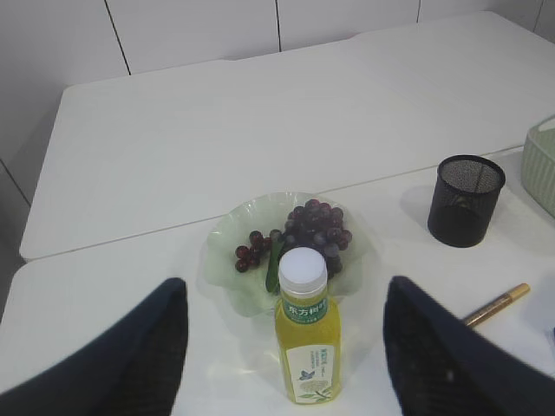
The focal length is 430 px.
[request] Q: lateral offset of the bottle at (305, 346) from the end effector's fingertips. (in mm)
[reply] 21 millimeters to the right
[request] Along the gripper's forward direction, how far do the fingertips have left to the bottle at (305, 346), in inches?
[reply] 8.1 inches
